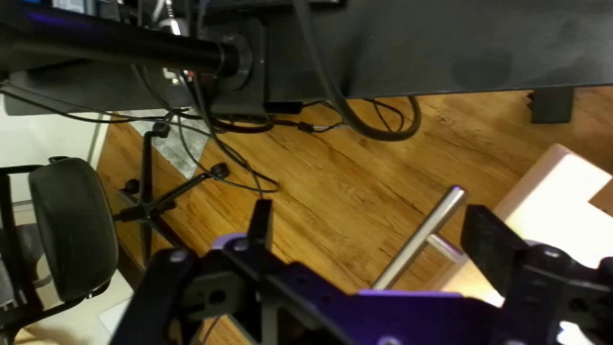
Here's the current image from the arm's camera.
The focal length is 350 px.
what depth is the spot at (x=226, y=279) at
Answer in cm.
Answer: 11
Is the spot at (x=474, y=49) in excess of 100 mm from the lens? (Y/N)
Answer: Y
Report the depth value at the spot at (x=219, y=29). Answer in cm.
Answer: 35
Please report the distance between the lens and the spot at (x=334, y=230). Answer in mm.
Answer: 1158
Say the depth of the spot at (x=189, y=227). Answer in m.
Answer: 1.56
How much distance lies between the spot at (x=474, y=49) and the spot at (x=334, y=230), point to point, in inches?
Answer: 38
